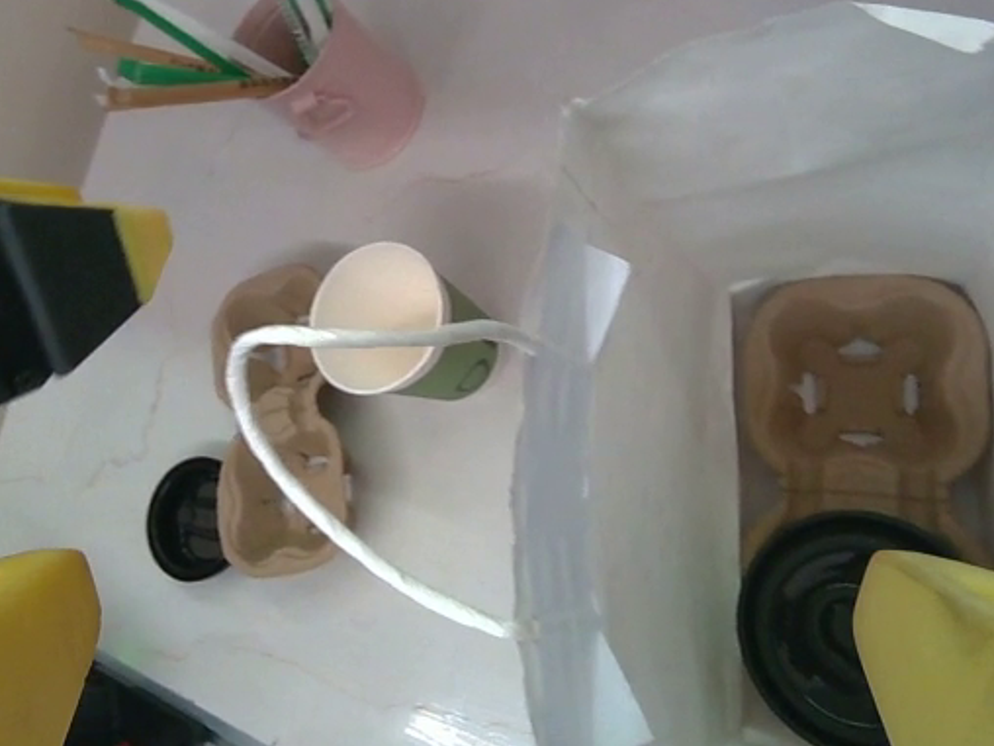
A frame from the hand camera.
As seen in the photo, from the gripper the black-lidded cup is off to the right.
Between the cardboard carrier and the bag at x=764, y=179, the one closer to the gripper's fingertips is the bag.
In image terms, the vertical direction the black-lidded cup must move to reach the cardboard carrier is up.
